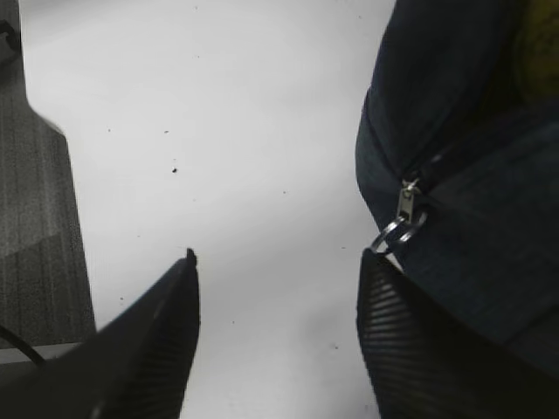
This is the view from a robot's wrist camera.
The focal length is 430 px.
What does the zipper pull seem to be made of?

Shiny metal.

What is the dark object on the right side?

A dark fabric pouch or bag.

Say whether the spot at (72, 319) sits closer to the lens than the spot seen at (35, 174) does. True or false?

True

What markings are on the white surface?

It has small dark specks scattered across it.

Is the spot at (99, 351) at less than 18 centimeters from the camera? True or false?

True

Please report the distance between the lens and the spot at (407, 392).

About 8.4 centimeters

